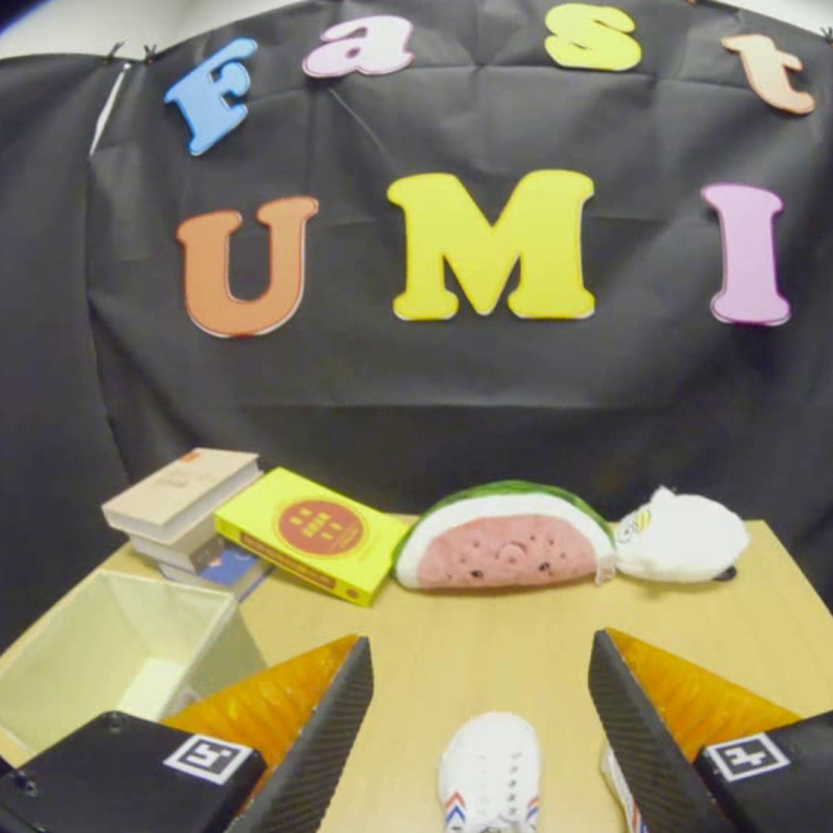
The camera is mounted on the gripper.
Question: how long is the watermelon-slice plush toy at (508, 533) actually, not in the image
No need to be exact. Reply in plain English.
Answer: The object referred to as the watermelon-slice plush toy at (508, 533) is roughly 11 inches long.

